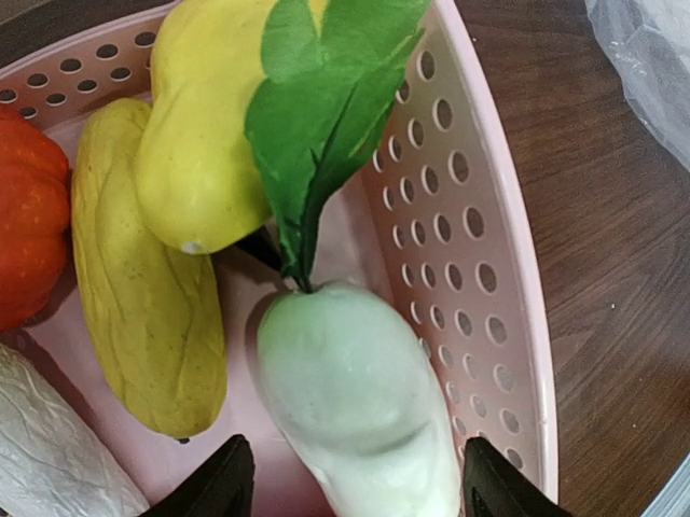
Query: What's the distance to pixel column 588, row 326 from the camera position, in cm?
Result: 19.6 centimetres
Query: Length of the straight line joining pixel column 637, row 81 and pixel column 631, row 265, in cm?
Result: 16.8 centimetres
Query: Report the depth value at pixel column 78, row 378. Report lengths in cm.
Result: 12.0 centimetres
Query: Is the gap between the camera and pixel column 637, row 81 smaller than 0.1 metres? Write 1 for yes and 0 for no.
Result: 0
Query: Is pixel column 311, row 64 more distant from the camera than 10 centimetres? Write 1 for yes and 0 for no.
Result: 0
